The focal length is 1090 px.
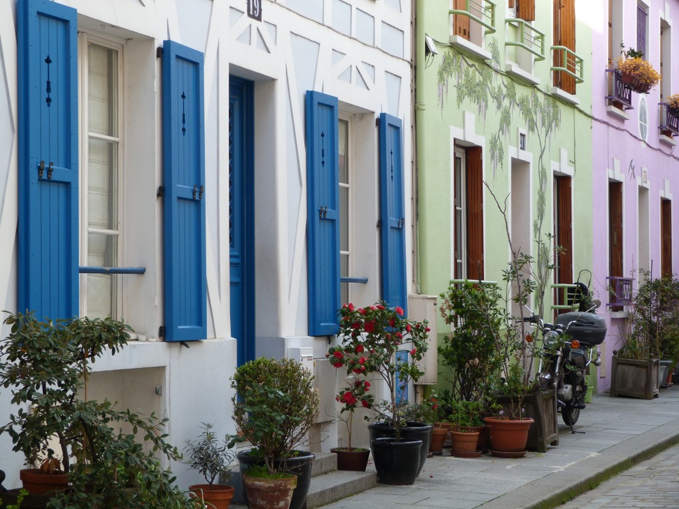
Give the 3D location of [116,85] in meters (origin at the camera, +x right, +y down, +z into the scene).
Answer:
(-1.39, -1.06, 6.82)

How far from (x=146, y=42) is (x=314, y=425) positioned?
335cm

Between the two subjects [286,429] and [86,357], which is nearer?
[86,357]

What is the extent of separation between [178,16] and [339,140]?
2939 mm

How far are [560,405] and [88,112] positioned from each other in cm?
669

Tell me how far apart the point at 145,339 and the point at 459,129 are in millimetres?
5766

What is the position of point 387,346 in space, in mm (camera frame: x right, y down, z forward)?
(368, 707, 8352)

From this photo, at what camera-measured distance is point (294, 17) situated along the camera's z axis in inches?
336

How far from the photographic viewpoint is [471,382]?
10.5 meters

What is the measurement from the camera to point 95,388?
6.79m

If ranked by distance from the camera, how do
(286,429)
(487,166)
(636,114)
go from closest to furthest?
(286,429) < (487,166) < (636,114)

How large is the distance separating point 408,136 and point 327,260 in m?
2.24

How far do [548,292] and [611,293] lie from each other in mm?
2781

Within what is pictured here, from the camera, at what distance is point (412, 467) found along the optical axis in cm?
813

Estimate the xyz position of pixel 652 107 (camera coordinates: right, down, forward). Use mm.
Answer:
(5596, -2641, 19547)

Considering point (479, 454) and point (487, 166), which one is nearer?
point (479, 454)

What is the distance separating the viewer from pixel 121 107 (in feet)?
22.5

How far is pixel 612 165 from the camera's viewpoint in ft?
55.8

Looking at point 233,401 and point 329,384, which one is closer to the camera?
point 233,401

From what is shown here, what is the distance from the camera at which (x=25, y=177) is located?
18.7ft

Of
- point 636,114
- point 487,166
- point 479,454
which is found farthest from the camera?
point 636,114

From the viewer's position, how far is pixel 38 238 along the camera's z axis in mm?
5754

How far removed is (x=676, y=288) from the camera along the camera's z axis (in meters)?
17.0
